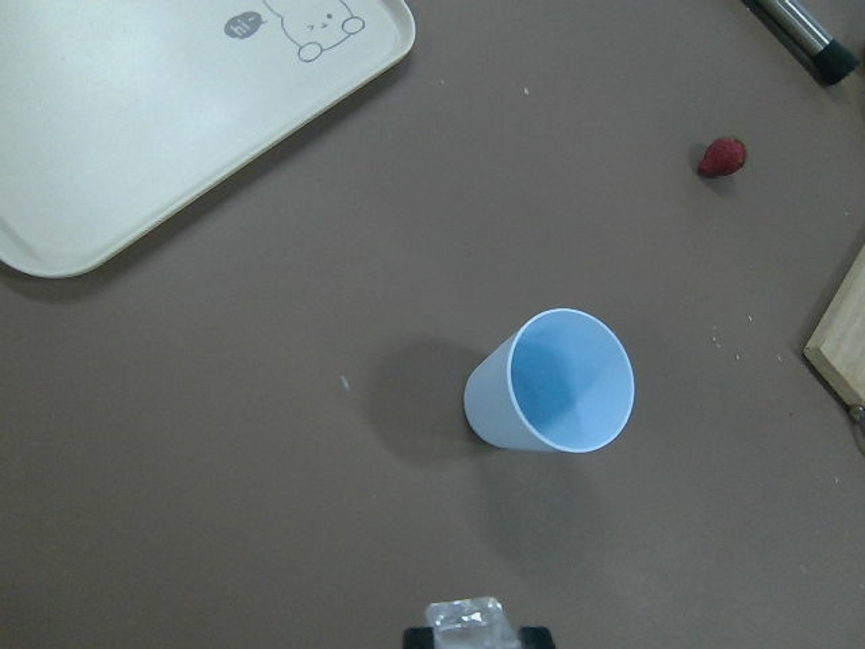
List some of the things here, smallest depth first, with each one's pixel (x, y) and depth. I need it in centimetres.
1. white tray: [116, 115]; 36.4 cm
2. light blue cup: [562, 381]; 38.4 cm
3. red strawberry: [725, 156]; 50.5 cm

